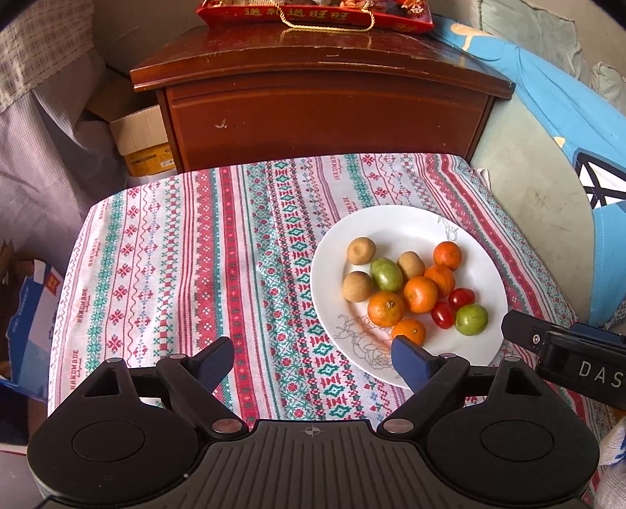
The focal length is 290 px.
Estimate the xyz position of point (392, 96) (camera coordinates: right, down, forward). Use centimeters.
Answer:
(9.8, -21.7, 30.9)

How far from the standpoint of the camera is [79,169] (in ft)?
1.164

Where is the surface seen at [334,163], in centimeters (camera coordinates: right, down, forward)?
(2.6, -13.9, 36.1)

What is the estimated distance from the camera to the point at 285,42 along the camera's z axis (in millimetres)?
247

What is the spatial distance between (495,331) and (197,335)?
0.914 feet

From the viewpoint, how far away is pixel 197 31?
1.186ft

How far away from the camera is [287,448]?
0.054m

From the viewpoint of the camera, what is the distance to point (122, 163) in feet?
1.445

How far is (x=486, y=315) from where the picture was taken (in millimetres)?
229

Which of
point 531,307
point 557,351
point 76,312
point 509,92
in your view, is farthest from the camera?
point 509,92

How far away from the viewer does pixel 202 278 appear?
26.5 cm

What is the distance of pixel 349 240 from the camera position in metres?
0.294

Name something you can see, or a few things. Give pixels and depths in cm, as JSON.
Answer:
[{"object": "dark wooden nightstand", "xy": [321, 98], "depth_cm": 30.3}, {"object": "white plate", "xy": [403, 223], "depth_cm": 31.5}, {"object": "patterned tablecloth", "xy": [176, 255], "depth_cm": 28.5}]

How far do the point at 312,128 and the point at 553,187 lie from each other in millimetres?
321

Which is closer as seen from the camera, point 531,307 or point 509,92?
point 531,307

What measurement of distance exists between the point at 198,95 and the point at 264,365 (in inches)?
11.61

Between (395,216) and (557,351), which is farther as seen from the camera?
(395,216)

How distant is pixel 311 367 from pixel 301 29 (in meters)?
0.433
